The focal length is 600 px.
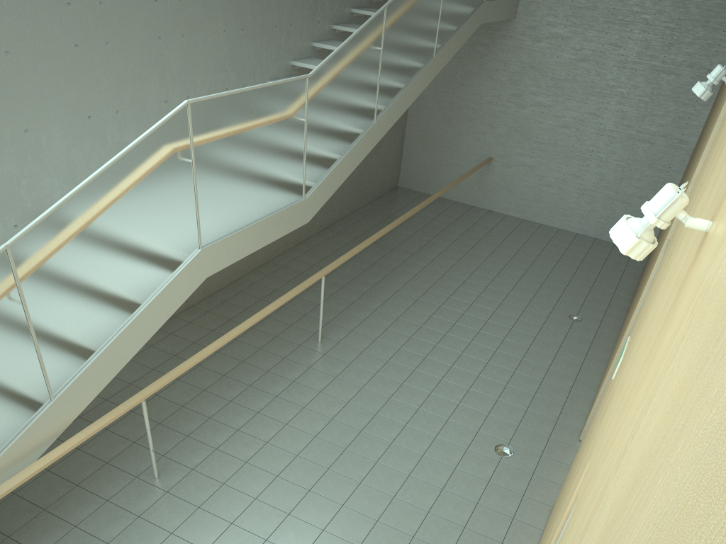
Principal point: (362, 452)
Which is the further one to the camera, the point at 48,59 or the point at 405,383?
the point at 405,383

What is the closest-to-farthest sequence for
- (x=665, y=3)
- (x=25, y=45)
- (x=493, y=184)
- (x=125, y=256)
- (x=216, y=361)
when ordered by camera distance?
1. (x=125, y=256)
2. (x=25, y=45)
3. (x=216, y=361)
4. (x=665, y=3)
5. (x=493, y=184)

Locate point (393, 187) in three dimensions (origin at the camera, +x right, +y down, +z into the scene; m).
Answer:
(0.58, -4.98, 11.31)

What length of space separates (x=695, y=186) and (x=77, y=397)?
3926 millimetres

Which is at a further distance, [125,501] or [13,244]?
[125,501]

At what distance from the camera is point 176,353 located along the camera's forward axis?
21.2 feet

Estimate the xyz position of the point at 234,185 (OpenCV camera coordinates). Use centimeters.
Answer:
(-101, -210, 473)

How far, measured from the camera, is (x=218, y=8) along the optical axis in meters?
5.93

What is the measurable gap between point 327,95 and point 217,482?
3.61 metres

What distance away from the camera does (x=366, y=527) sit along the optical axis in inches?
191

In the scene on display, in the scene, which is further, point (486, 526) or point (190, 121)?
point (486, 526)

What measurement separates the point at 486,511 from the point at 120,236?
3458mm

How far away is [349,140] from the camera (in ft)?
19.9

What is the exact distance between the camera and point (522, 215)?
10.7m

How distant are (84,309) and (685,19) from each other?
9.18 metres

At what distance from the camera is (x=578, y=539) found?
156 centimetres

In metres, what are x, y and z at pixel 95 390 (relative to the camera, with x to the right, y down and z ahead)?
(-1.86, -0.43, 4.18)

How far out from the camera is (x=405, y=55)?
6492 millimetres

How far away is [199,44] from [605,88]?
639 centimetres

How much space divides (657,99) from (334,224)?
16.8 ft

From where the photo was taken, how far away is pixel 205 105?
13.6ft

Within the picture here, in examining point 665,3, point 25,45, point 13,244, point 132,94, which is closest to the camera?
point 13,244

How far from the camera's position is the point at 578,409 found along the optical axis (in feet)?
21.0
